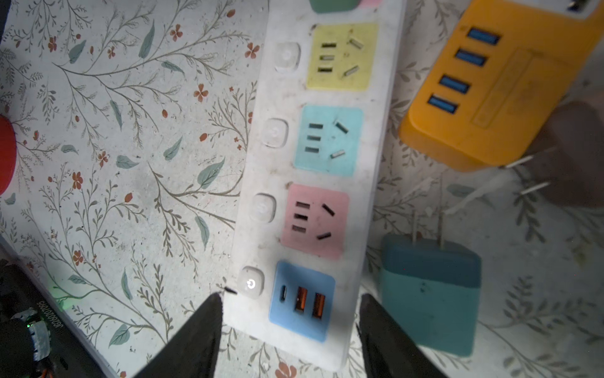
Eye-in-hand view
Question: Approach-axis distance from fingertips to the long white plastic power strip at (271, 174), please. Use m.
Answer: 0.053 meters

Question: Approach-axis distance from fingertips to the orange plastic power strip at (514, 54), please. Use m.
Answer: 0.043 meters

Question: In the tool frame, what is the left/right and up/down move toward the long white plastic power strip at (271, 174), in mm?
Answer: left: 13 millimeters / up: 37 millimeters

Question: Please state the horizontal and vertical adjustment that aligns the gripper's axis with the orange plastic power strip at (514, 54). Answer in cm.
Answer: right: 9.5 centimeters / up: 9.4 centimeters

